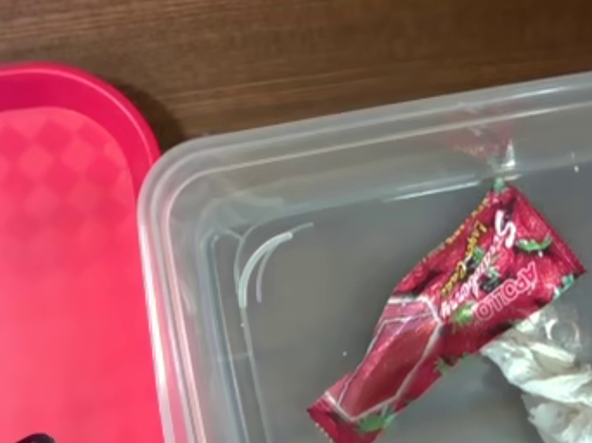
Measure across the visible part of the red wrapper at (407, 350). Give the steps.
True size ≈ 13.7 cm
Endpoints: (322, 430), (548, 221)
Apparent size = √((548 - 322)² + (430 - 221)²) = 308 px
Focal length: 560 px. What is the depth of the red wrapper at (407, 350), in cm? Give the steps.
Distance = focal length × true size / apparent size = 560 × 13.7 / 308 = 24.9 cm
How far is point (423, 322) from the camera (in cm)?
23.9
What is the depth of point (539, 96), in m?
0.181
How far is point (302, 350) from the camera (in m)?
0.248
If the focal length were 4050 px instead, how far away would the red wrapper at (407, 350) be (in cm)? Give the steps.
Distance = focal length × true size / apparent size = 4050 × 13.7 / 308 = 180.1 cm
